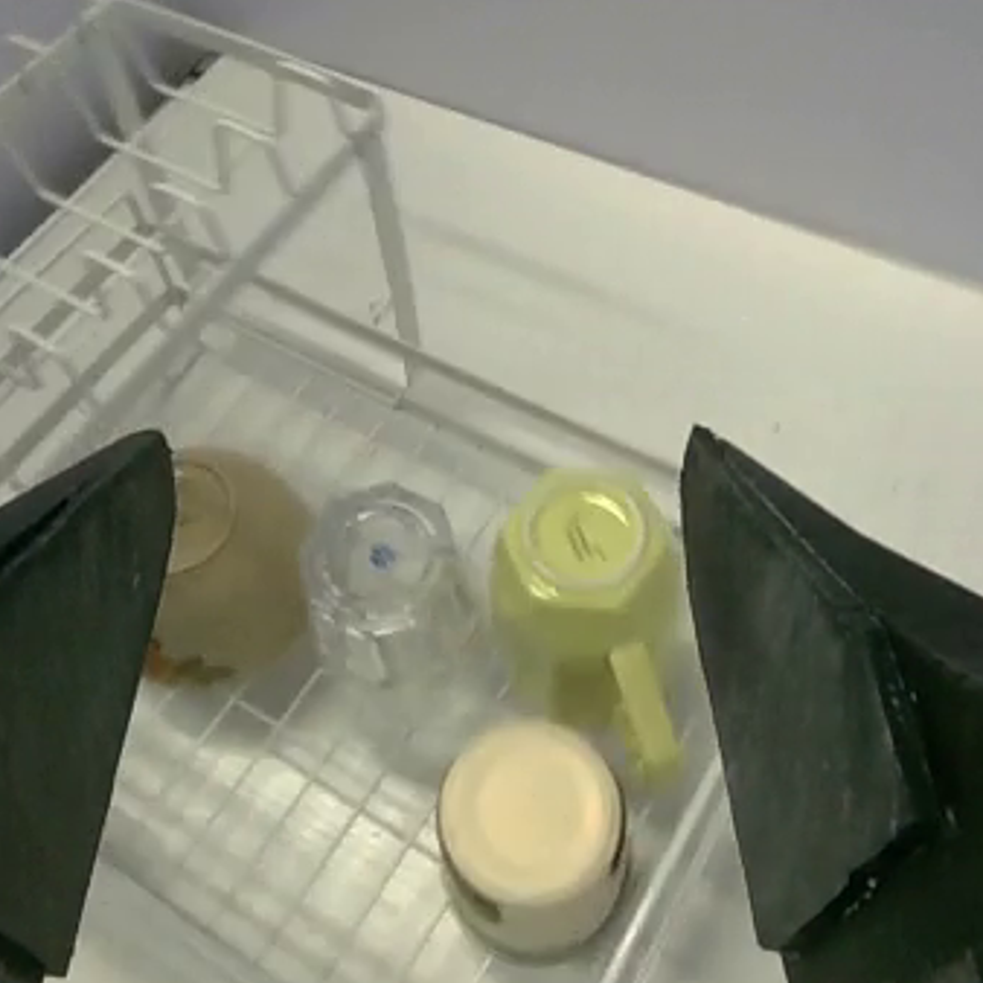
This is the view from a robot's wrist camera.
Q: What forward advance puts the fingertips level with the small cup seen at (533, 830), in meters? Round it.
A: About 0.04 m along the axis.
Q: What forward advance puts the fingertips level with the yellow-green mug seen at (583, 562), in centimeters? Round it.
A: 12 cm along the approach axis.
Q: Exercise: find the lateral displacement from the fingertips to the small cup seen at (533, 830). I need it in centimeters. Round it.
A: 3 cm to the right, more or less.
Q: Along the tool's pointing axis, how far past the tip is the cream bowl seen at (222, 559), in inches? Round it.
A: Close to 6 in.
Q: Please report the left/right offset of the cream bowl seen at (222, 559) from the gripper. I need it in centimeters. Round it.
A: Best guess: 10 cm to the left.
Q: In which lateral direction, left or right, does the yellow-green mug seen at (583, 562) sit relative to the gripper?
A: Right for the yellow-green mug seen at (583, 562).
